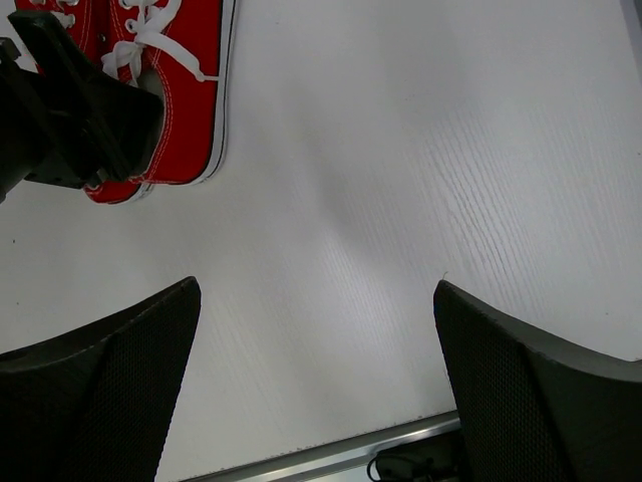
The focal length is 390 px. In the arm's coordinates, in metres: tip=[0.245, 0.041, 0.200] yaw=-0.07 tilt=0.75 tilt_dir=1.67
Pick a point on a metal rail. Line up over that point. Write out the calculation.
Metal rail: at (331, 457)
Where the gripper would land: (352, 231)
Offset right in the picture: about -0.016 m
Offset up in the picture: about -0.219 m
Picture right, in the arm's axes = (cos(yaw), sin(yaw)) = (cos(-0.07), sin(-0.07)) = (0.998, -0.070)
Picture up, in the arm's axes = (-sin(yaw), cos(yaw)) = (0.070, 0.998)
Move = offset right * picture right + offset up * picture up = -0.016 * (0.998, -0.070) + (-0.219) * (0.070, 0.998) = (-0.031, -0.217) m
New position = tip + move = (0.245, 0.041) + (-0.031, -0.217) = (0.214, -0.176) m
Distance to move = sqrt((-0.031)^2 + (-0.217)^2) = 0.219 m
Lined up already (within 0.02 m)? 0.219 >= 0.02, so no
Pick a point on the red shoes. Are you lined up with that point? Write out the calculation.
Red shoes: at (186, 100)
Where the gripper would land: (352, 231)
Offset right in the picture: about -0.117 m
Offset up in the picture: about 0.098 m
Picture right, in the arm's axes = (cos(yaw), sin(yaw)) = (cos(-0.07), sin(-0.07)) = (0.998, -0.070)
Picture up, in the arm's axes = (-sin(yaw), cos(yaw)) = (0.070, 0.998)
Move = offset right * picture right + offset up * picture up = -0.117 * (0.998, -0.070) + 0.098 * (0.070, 0.998) = (-0.110, 0.106) m
New position = tip + move = (0.245, 0.041) + (-0.110, 0.106) = (0.135, 0.147) m
Distance to move = sqrt((-0.110)^2 + 0.106^2) = 0.153 m
Lined up (within 0.02 m)? 0.153 >= 0.02, so no
